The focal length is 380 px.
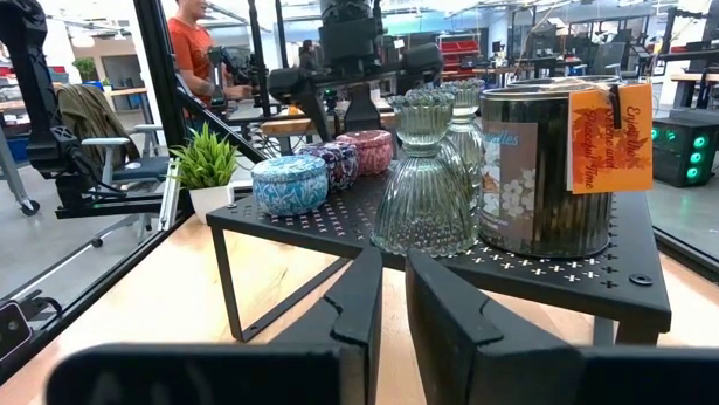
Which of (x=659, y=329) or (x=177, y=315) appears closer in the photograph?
(x=659, y=329)

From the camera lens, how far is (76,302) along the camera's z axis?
1.505ft

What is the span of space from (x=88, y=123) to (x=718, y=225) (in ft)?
14.022

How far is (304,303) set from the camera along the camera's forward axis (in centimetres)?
42.8

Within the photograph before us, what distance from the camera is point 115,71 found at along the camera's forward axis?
3.696m

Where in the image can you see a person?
(199, 40)

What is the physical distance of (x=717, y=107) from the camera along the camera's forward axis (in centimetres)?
337.7

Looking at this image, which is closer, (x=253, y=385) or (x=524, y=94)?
(x=253, y=385)

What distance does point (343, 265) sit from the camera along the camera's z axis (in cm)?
50.3

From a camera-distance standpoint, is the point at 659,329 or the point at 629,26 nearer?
the point at 659,329

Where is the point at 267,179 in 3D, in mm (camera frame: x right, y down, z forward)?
(-72, -18, 298)

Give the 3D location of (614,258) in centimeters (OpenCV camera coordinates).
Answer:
(14.4, 3.1, 21.1)

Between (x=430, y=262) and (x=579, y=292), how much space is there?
12.9cm

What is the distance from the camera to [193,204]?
2.160 feet

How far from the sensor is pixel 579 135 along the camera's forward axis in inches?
7.13

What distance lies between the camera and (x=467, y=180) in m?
0.244

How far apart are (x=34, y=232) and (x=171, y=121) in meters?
3.062

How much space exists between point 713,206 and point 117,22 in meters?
5.360
